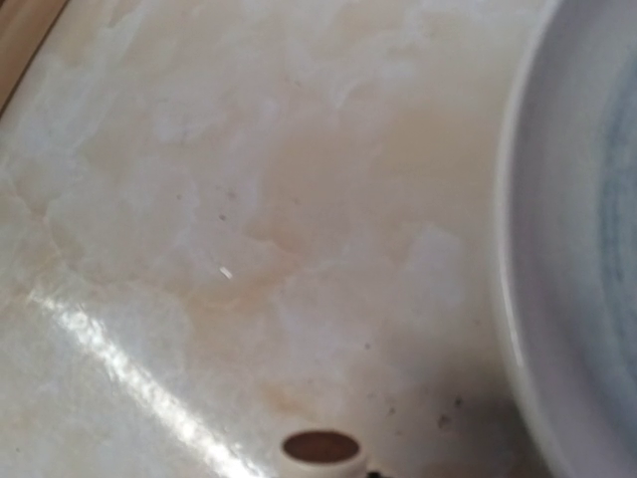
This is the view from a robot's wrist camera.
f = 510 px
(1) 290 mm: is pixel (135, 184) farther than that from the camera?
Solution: no
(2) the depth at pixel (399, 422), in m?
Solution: That's 0.119 m.
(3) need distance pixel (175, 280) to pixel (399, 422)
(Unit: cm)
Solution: About 6.9 cm.
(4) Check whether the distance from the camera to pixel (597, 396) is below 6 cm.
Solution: no
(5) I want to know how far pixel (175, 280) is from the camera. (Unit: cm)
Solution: Estimated at 13.6 cm.
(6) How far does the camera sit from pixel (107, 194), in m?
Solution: It's about 0.143 m away.
